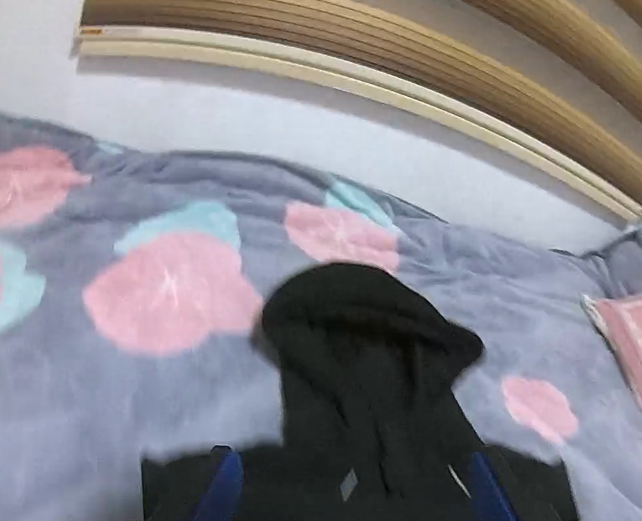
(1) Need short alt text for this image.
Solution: A black hooded top lying on a fuzzy floral blanket beside a white wall.
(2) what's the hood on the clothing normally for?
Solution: Covering the wearer's head
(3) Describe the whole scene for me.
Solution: A black hooded garment is laid out on a soft grey-blue blanket with pink and pale blue floral shapes. Part of a pink cushion-like item shows at the right edge. Behind the blanket is a white wall with tan, ridged trim or slats along the top.
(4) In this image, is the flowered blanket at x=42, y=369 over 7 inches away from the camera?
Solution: yep
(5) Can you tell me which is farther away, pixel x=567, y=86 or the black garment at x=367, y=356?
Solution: pixel x=567, y=86
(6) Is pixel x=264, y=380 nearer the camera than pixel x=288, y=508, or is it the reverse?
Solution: pixel x=288, y=508
